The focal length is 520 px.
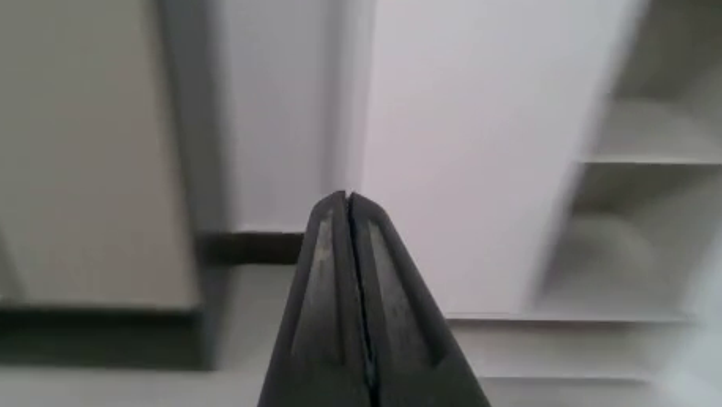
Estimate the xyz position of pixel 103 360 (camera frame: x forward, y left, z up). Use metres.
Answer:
(0.808, 0.432, -0.263)

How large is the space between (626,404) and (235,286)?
2.343 ft

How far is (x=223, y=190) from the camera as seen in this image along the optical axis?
877 mm

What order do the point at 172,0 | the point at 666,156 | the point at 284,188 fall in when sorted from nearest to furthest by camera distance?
the point at 172,0, the point at 666,156, the point at 284,188

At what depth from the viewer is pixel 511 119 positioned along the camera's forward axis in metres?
0.627

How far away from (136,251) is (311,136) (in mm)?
398

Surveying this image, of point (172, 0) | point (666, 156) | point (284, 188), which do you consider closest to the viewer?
point (172, 0)

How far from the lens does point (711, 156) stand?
76.3 cm

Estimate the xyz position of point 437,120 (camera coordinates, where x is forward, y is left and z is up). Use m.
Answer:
(0.618, -0.086, 0.095)

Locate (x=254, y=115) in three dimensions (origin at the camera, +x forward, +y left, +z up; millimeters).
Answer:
(920, 193, 156)

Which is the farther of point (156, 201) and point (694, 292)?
point (694, 292)

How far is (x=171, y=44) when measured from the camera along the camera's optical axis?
20.99 inches

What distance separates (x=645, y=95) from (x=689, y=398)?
519 millimetres

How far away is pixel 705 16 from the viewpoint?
84.5 centimetres

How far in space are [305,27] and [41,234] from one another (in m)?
0.507

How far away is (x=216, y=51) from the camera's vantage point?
78.6 cm

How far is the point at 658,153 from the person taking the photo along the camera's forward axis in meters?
0.762

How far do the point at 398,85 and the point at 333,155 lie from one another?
37.7 cm

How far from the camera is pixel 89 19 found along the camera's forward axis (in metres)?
0.507

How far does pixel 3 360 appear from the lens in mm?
789

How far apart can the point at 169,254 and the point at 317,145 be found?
37.8 centimetres

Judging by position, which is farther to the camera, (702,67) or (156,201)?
(702,67)
